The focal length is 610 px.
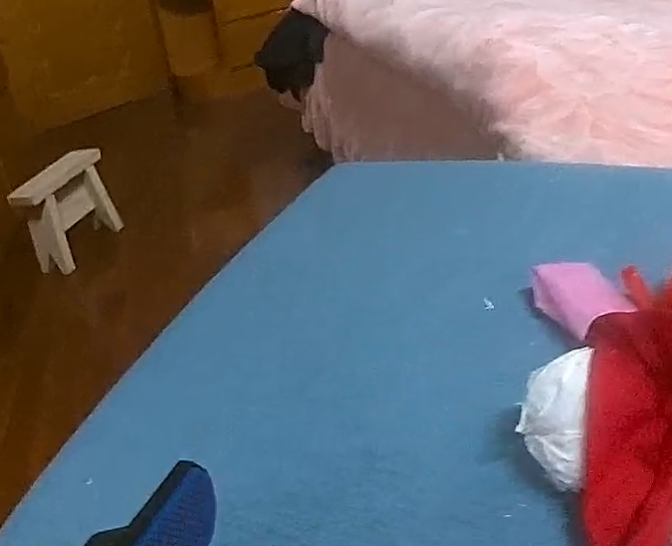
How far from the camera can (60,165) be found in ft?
5.553

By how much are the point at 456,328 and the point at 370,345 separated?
49 millimetres

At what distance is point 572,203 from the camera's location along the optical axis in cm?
42.8

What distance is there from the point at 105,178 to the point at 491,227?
217.9cm

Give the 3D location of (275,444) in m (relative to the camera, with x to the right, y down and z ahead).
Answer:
(-0.031, 0.083, 0.289)

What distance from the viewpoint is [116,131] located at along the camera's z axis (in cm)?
291.6

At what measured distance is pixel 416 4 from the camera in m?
1.026

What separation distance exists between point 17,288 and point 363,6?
1239 mm

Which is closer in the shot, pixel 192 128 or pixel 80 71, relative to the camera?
pixel 192 128

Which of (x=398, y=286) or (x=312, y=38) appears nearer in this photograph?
(x=398, y=286)

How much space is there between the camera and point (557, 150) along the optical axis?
1.812 feet

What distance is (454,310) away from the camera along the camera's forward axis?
349mm

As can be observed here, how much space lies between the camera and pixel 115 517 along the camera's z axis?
0.876 ft

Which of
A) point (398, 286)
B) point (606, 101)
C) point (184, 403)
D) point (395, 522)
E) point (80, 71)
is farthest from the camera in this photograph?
point (80, 71)

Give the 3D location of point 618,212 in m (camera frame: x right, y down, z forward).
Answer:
(0.203, -0.045, 0.406)

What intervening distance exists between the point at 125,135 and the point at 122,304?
1594mm

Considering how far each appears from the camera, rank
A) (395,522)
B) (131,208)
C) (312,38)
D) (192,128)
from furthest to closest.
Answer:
(192,128)
(131,208)
(312,38)
(395,522)

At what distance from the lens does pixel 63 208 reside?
167.5 cm

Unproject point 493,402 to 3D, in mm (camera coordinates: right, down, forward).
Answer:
(75, 62, 283)

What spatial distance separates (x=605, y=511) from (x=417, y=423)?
0.106 m

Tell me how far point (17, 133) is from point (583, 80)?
1.993 m

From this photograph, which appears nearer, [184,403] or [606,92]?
[184,403]

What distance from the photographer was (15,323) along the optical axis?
1463mm
